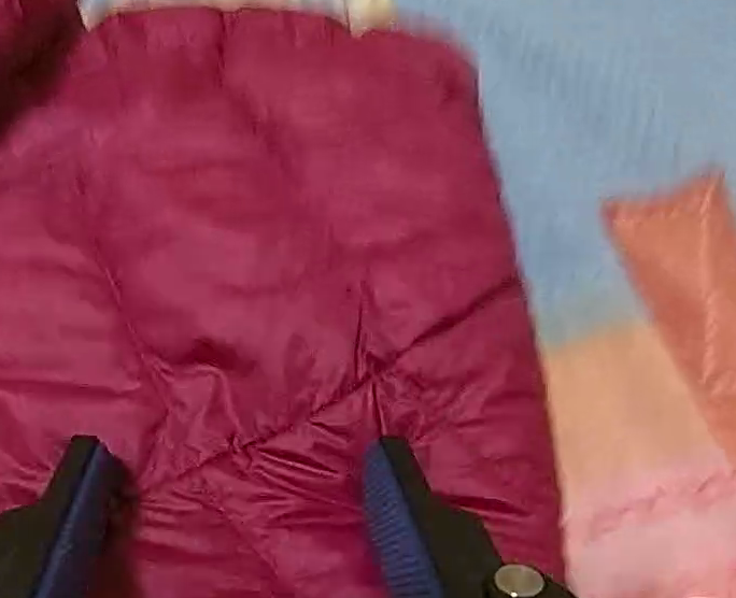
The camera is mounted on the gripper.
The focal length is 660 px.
**Question:** Which has the larger depth value, pixel (525,428) or pixel (509,118)?
**Answer:** pixel (509,118)

**Question:** Which object, pixel (1,333) or pixel (709,50), has more distance to the camera?
**Answer:** pixel (709,50)

**Question:** How far does the camera sit from pixel (627,260)?
**Answer:** 188 millimeters

**Question:** What's the z-distance of pixel (666,167) from the camera?
**Answer:** 213 millimeters

**Question:** What depth does the camera see pixel (59,105) at?
**Answer:** 209 millimeters

